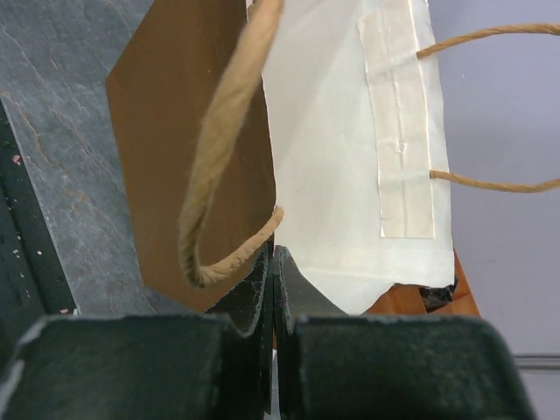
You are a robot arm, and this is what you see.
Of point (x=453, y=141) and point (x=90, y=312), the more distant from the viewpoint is point (x=453, y=141).
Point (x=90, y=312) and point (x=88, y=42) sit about 35.9 cm from each other.
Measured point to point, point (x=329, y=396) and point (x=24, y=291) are 40.0 cm apart.
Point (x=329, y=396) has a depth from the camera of 3.0 cm.
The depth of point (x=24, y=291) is 33.2 cm.
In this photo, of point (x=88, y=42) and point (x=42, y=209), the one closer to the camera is point (x=42, y=209).
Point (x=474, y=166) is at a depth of 70.0 cm.
